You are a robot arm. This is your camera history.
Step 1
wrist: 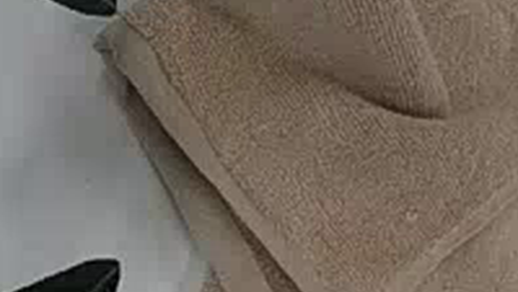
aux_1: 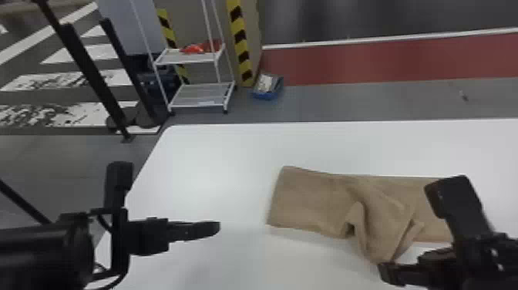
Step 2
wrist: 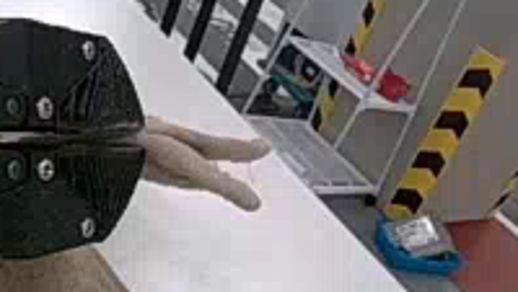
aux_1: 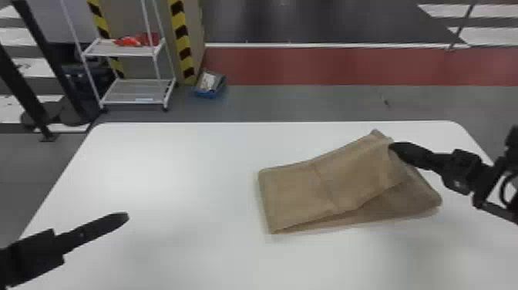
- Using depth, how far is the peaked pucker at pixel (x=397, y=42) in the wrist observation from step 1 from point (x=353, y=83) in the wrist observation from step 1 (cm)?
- Best guess: 2.7 cm.
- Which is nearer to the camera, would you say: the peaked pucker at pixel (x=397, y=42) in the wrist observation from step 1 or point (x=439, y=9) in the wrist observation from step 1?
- The peaked pucker at pixel (x=397, y=42) in the wrist observation from step 1 is nearer.
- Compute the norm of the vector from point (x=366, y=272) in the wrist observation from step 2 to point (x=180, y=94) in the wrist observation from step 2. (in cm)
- ~25.2 cm
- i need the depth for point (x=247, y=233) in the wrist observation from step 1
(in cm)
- 23.7 cm from the camera.
